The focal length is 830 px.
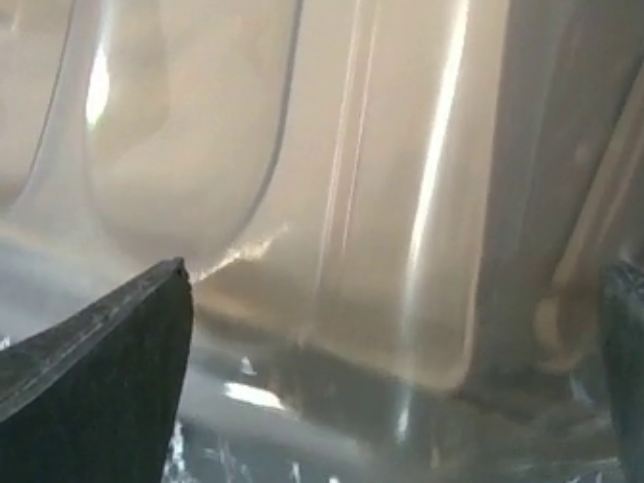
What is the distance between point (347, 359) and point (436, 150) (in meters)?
0.040

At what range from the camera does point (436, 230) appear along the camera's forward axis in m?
0.138

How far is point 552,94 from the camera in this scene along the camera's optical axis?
13.9cm

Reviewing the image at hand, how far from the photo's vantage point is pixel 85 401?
0.336 feet

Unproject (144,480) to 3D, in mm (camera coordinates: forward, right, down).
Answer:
(127, -25, 35)

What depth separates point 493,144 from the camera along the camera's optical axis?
0.134 metres

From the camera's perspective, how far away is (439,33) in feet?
0.447

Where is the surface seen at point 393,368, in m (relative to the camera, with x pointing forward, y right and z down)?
(0.143, 0.013, 0.021)

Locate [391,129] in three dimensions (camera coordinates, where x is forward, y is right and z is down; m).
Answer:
(0.143, 0.012, -0.020)

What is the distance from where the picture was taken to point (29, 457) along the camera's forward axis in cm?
8.9

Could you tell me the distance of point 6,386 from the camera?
0.094 m

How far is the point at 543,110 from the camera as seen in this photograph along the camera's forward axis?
0.139 m

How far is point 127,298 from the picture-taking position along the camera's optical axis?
12.6 centimetres

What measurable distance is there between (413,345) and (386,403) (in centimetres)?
1.1
